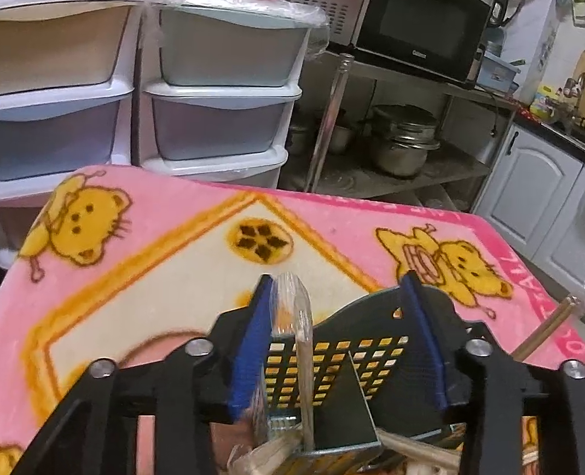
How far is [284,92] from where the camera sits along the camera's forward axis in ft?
2.129

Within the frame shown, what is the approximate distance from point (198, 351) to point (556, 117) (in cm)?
211.9

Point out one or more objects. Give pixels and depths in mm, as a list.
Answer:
- caddy (339, 384): 223 mm

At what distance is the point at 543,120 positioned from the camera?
1447 mm

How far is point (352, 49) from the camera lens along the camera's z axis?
0.662 meters

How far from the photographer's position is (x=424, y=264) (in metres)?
0.475

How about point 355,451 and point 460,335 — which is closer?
point 460,335

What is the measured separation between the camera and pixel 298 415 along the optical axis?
0.258 m

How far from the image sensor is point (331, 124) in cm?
71.6

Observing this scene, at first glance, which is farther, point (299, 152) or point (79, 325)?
point (299, 152)

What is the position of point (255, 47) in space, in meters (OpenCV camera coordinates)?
(-0.077, -0.347, 0.551)

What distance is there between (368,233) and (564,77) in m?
1.957

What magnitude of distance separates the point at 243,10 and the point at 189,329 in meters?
0.490

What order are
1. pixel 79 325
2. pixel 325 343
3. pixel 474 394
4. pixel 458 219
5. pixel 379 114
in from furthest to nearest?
pixel 379 114, pixel 458 219, pixel 79 325, pixel 325 343, pixel 474 394

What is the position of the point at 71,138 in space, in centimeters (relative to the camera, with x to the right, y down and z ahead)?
(-40.6, -16.4, 49.7)

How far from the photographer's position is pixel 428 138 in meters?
0.974

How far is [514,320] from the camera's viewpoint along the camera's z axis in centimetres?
39.9

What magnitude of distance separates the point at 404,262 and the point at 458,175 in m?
0.989
